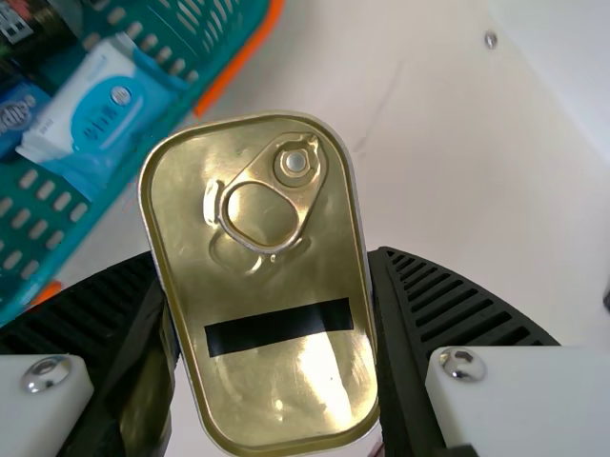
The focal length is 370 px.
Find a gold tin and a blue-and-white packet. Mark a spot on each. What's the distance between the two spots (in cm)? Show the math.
Gold tin: pixel (267, 276), depth ≈ 10.2 cm
Blue-and-white packet: pixel (104, 113), depth ≈ 33.3 cm
Difference across the image ≈ 20.5 cm
Depth difference = 33.3 − 10.2 = 23.1 cm
Straight-line distance = √(difference across the image² + depth difference²) = √(20.5² + 23.1²) = 30.9 cm
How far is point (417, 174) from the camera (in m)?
0.345
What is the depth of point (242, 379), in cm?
10.4
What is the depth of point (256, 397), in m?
0.105
